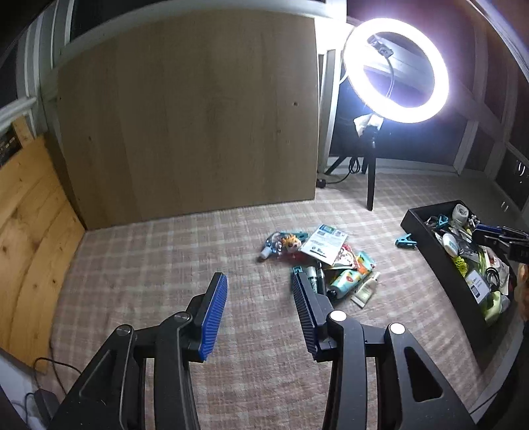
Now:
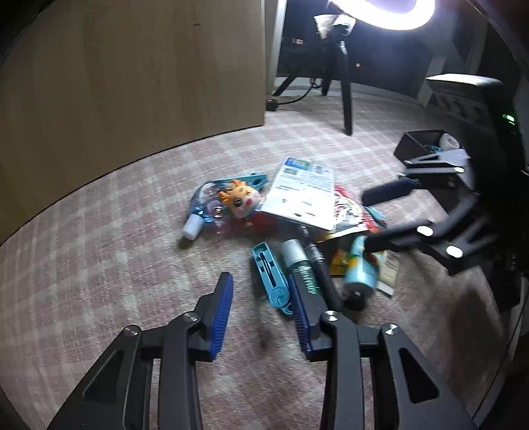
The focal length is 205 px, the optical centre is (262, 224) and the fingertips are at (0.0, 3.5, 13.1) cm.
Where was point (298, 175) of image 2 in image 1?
[324, 236]
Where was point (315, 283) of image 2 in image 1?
[318, 288]
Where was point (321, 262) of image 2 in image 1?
[322, 278]
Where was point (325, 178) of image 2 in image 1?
[339, 239]
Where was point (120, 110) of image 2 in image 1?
[228, 177]
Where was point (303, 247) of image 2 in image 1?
[316, 270]
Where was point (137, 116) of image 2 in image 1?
[238, 183]
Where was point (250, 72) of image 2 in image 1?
[308, 166]
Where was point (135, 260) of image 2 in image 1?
[231, 262]
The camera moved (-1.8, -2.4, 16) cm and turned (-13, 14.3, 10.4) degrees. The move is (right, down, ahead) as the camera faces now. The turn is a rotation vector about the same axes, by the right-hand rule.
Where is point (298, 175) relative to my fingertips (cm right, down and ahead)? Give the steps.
Match in image 1: (324, 236)
Lens distortion: too large to triangulate
Estimated depth ≈ 18.1 cm
Right of the camera ≈ 3.3 cm
Down from the camera ≈ -4.5 cm
Offset = (right, down, depth) - fingertips = (3.3, -4.5, 18.1) - (0.0, 3.5, 13.1) = (3.3, -8.0, 5.0) cm
Would the fingertips close on that exact spot? no
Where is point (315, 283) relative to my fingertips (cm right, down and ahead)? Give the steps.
Match in image 1: (318, 288)
Lens distortion: small
With the camera's turn undone = (318, 288) rotated by (13, -14.3, -10.4) degrees = (270, 232)
Shift in y = 232 - 283 = -51 px
Pixels from centre = 232 - 224 = 8 px
Depth = (focal length * move down - pixels from centre * move ahead) / shift = (205 * (-2.4) - 8 * 16) / (-51) = (-492 - 128) / (-51) = -620 / (-51) = 12.2 cm
Right of the camera ≈ 3.4 cm
Down from the camera ≈ 3.7 cm
Offset = (right, down, depth) - fingertips = (3.4, 3.7, 12.2) - (0.0, 3.5, 13.1) = (3.4, 0.2, -0.9) cm
Would the fingertips close on that exact spot? maybe
